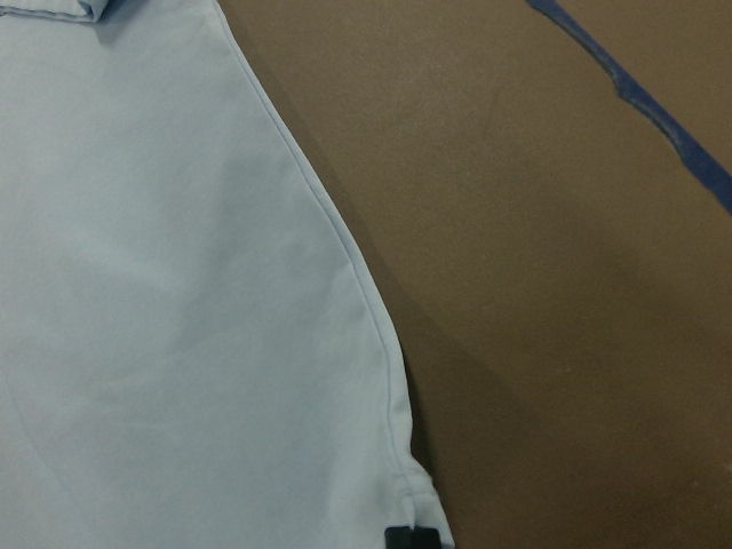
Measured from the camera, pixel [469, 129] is 10 in away.
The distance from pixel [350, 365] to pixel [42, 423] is 6 in.
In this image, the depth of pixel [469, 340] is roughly 8 in.
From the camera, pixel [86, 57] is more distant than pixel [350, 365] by 5 in.
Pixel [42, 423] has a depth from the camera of 10 in.
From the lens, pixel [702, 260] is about 8 in away.
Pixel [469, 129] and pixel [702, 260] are 4 in apart.
